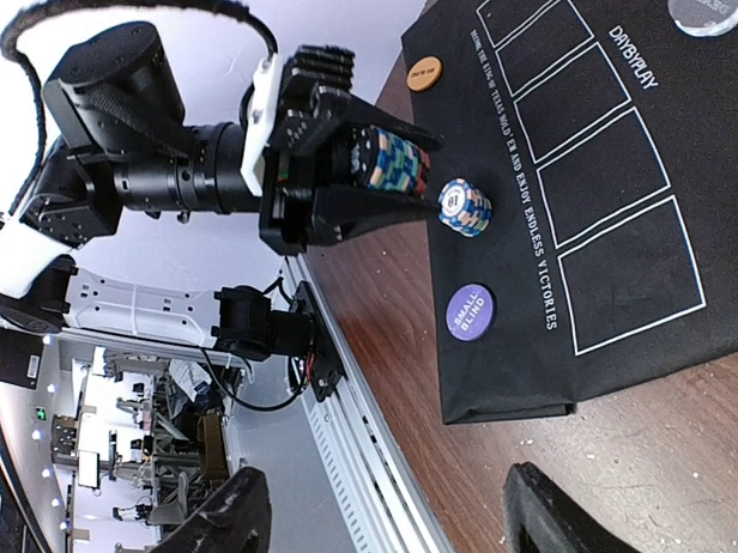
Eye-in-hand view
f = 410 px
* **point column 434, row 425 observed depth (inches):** 13.6
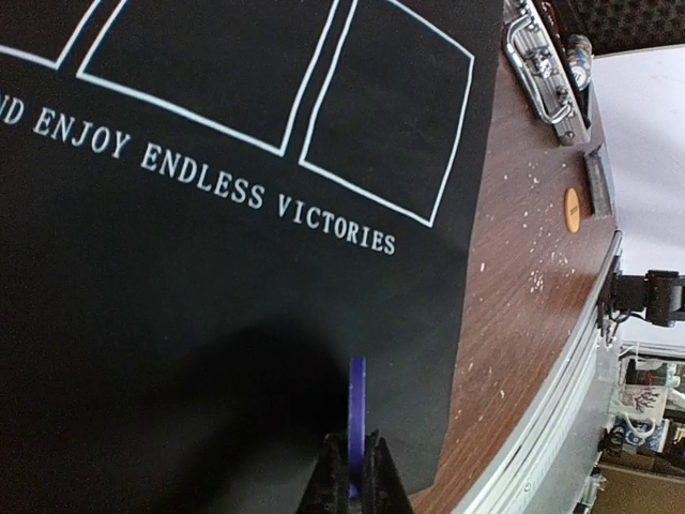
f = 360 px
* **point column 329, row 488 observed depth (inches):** 2.6
